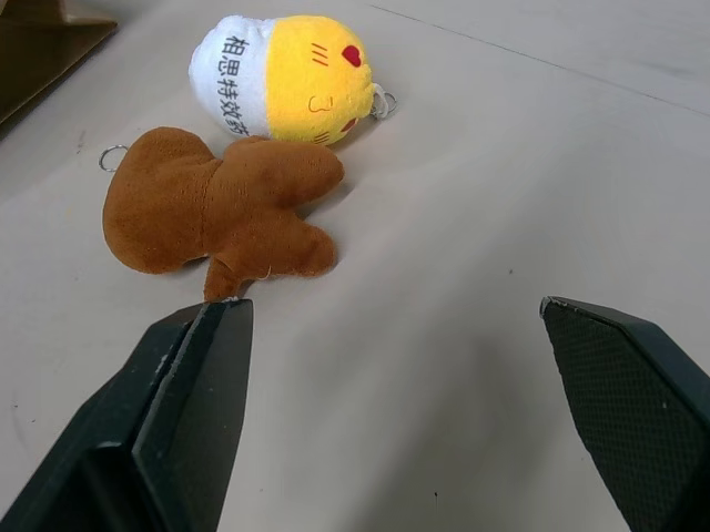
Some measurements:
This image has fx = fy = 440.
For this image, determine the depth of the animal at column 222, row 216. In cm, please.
About 18.2 centimeters from the camera.
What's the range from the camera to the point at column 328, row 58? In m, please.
It's roughly 0.202 meters from the lens.
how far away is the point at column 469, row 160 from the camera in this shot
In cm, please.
The point at column 469, row 160 sits about 22.3 centimeters away.
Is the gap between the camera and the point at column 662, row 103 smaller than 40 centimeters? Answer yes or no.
Yes
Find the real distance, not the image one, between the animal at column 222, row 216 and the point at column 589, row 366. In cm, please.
The distance is about 14.6 centimeters.
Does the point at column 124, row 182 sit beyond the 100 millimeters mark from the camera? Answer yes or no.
Yes
